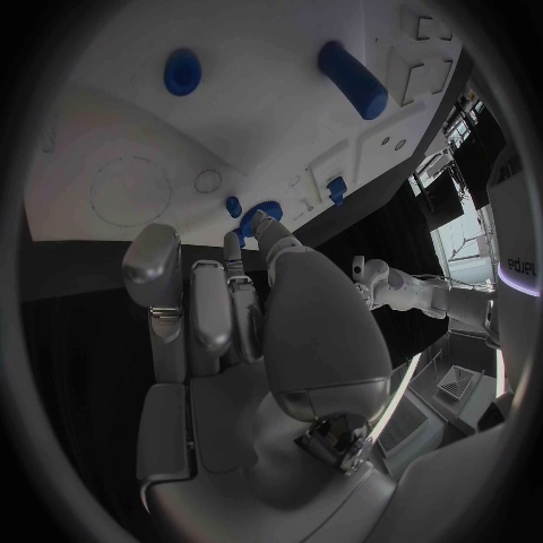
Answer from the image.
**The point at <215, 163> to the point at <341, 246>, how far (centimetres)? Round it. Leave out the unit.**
121

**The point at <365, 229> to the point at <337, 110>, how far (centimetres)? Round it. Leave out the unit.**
124

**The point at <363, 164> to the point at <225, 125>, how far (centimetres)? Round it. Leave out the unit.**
20

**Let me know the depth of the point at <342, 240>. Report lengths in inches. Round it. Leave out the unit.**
44

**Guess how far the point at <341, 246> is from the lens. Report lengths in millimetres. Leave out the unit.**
1128

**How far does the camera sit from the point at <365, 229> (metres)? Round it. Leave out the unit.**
1.06

